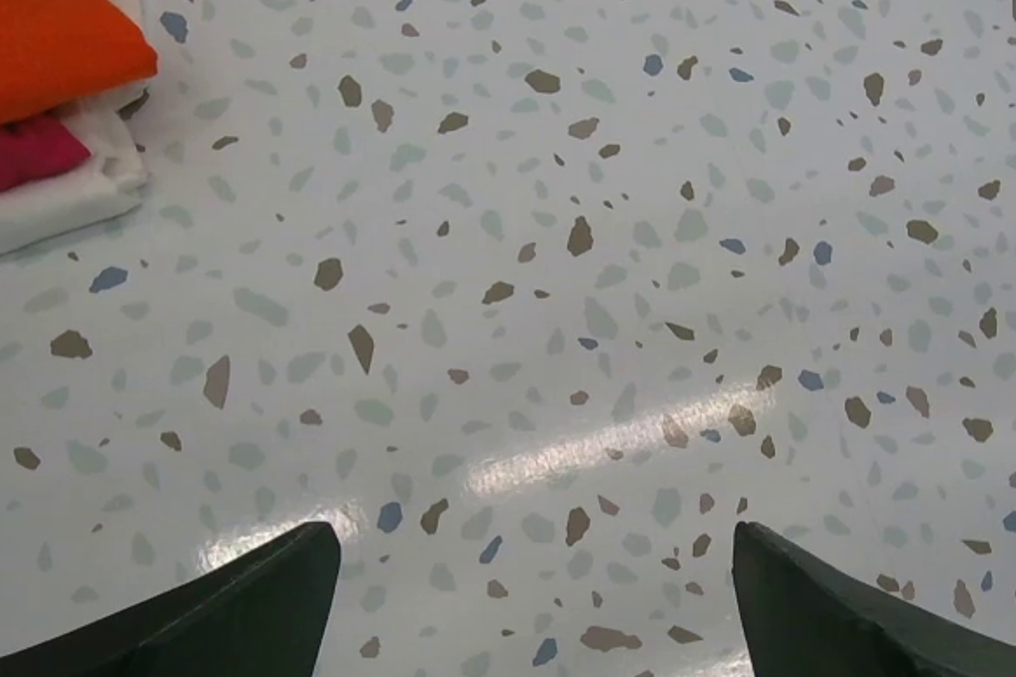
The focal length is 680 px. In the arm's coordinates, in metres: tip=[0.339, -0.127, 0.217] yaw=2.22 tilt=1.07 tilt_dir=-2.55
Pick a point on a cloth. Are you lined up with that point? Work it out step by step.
Cloth: pixel (41, 147)
Spot straight below the gripper: (502, 559)
Error right in the picture ≈ -0.223 m
Error up in the picture ≈ 0.186 m
Picture right, in the arm's axes = (cos(yaw), sin(yaw)) = (cos(2.22), sin(2.22)) = (-0.605, 0.797)
Picture up, in the arm's axes = (-sin(yaw), cos(yaw)) = (-0.797, -0.605)
Move = error right · picture right + error up · picture up = -0.223 · (-0.605, 0.797) + 0.186 · (-0.797, -0.605) = (-0.013, -0.290) m
Goal = tip + move = (0.339, -0.127) + (-0.013, -0.290) = (0.326, -0.417) m
Length of the move = √((-0.013)² + (-0.290)²) = 0.290 m
Lined up (within 0.02 m)? 0.290 ≥ 0.02, so no
